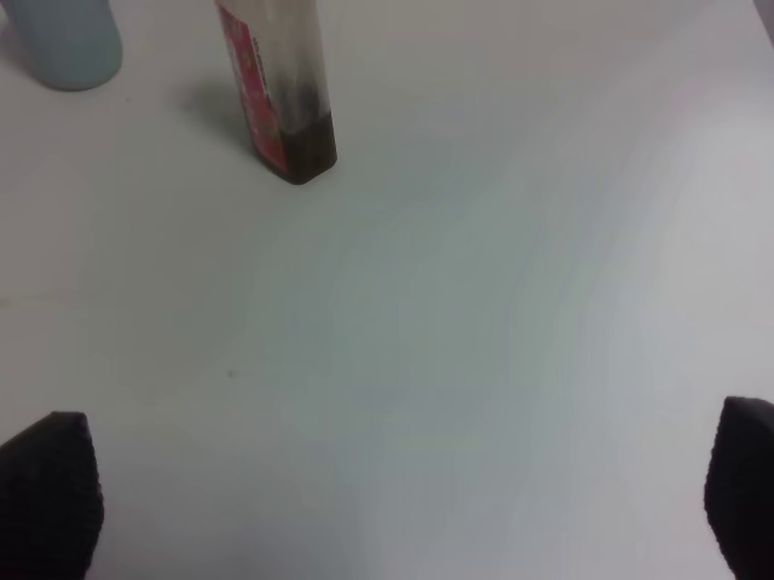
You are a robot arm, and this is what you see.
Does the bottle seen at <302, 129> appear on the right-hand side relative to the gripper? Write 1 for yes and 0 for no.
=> 0
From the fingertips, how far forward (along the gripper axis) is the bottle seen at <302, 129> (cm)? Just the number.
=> 33
